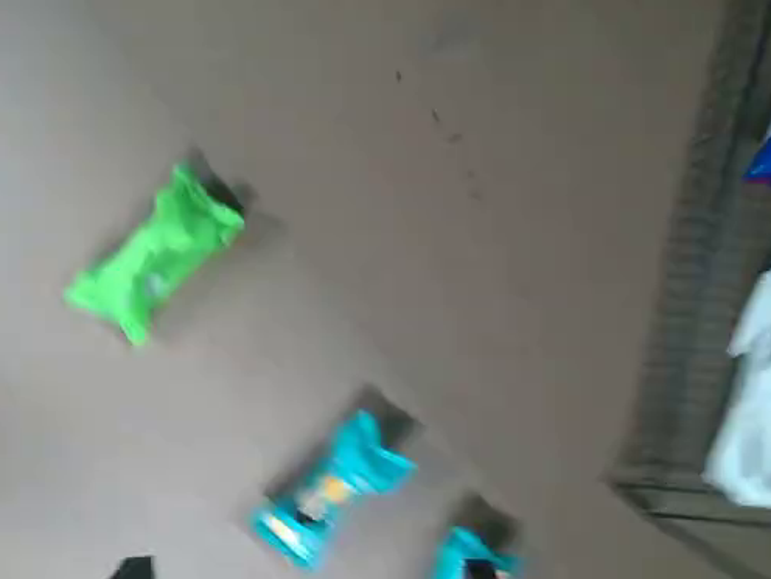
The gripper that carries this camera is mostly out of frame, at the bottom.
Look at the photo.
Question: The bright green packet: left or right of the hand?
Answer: Left

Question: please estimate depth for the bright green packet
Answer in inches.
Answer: 15 inches

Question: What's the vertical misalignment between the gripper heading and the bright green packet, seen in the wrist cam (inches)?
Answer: 4 inches up

